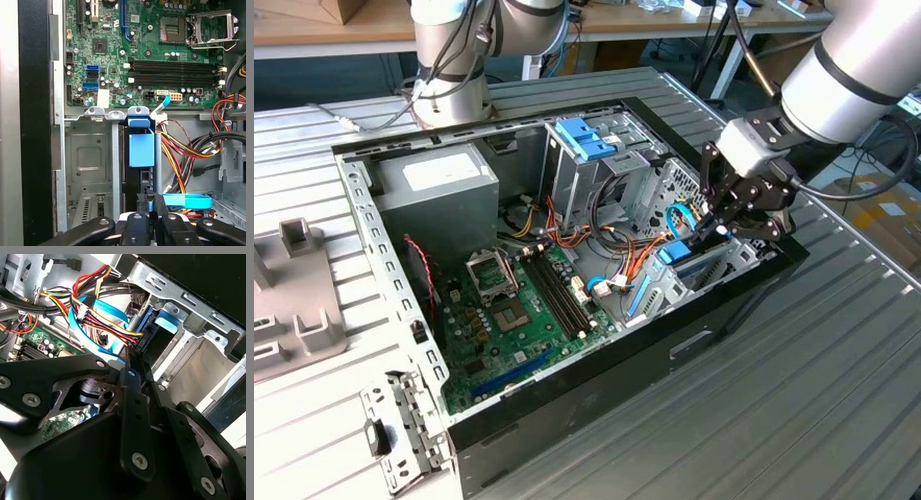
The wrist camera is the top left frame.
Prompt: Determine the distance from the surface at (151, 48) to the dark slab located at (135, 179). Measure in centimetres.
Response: 21.3

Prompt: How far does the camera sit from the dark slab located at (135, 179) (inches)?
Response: 6.5

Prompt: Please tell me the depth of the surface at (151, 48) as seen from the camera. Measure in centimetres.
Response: 30.4

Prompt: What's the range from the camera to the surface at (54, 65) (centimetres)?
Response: 14.4

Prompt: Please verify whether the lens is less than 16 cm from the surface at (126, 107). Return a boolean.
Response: false

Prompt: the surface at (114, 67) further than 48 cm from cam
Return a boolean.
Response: false

